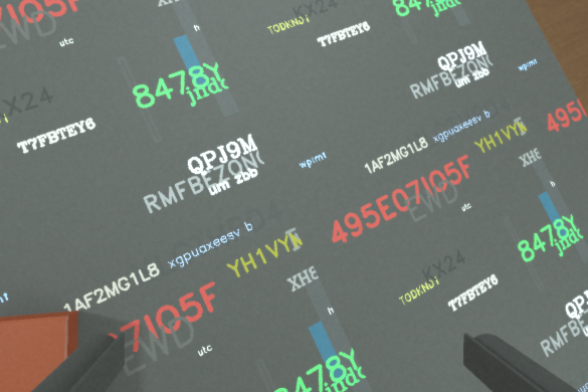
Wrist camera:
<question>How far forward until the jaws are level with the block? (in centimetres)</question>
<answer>8</answer>
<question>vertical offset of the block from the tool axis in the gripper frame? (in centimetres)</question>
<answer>4 down</answer>
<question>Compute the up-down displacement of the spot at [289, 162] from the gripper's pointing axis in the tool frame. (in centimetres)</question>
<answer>6 up</answer>
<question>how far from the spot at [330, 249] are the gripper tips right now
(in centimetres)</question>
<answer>15</answer>
